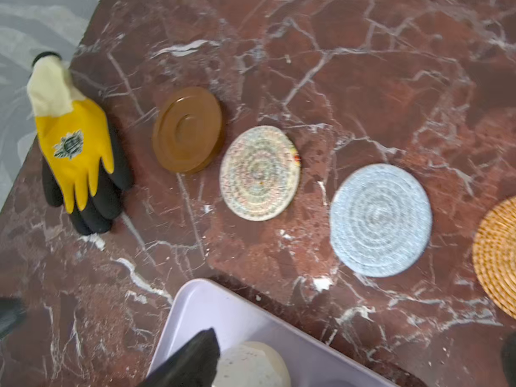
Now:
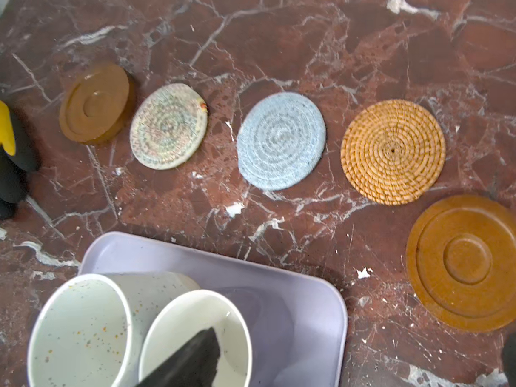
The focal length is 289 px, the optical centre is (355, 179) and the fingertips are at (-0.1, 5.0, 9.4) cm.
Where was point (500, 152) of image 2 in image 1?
out of view
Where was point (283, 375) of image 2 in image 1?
out of view
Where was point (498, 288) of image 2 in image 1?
out of view
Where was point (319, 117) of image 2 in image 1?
[426, 204]
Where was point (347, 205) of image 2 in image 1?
[447, 315]
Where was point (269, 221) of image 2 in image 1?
[359, 308]
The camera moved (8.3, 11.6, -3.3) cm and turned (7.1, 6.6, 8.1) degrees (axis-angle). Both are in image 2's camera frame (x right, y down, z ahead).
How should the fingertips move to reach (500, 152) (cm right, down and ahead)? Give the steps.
In image 1: out of view, so can't triangulate
Depth ≈ 28.1 cm
Right of the camera ≈ 14.2 cm
Down from the camera ≈ -2.5 cm
Offset = (right, down, depth) − fingertips = (14.2, -2.5, 28.1) − (-0.1, 5.0, 9.4) = (14.3, -7.5, 18.7) cm
If I closed now, would that point be between the fingertips? no
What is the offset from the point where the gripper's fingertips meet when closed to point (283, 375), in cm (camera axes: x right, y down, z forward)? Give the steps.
In image 1: out of view, so can't triangulate
Depth ≈ 26.4 cm
Right of the camera ≈ -6.6 cm
Down from the camera ≈ 16.8 cm
Offset = (right, down, depth) − fingertips = (-6.6, 16.8, 26.4) − (-0.1, 5.0, 9.4) = (-6.5, 11.8, 17.0) cm
If I closed now, would that point be between the fingertips? no
